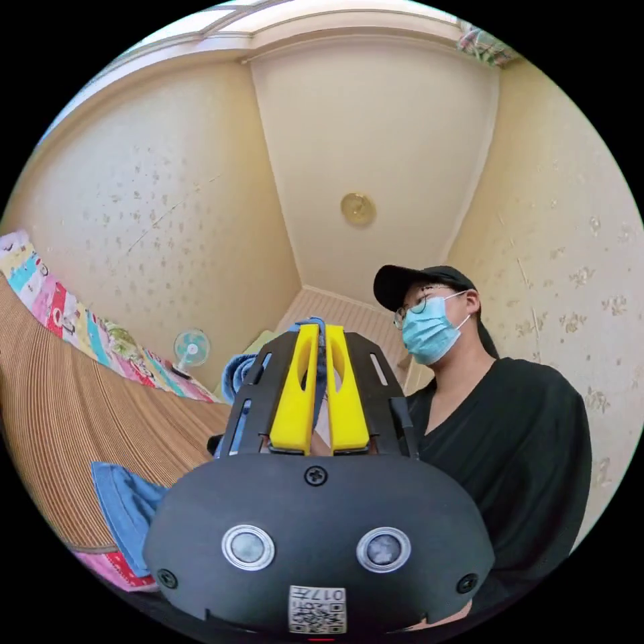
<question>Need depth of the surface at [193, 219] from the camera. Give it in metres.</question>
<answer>roughly 1.43 metres</answer>
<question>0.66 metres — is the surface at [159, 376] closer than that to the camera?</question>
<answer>no</answer>
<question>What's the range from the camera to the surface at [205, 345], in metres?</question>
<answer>roughly 1.78 metres</answer>
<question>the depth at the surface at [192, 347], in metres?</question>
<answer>roughly 1.67 metres</answer>
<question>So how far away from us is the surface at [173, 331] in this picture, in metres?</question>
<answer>roughly 1.64 metres</answer>
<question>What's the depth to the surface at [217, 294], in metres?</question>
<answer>roughly 2.04 metres</answer>
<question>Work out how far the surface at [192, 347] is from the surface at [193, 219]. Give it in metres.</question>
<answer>roughly 1.31 metres</answer>
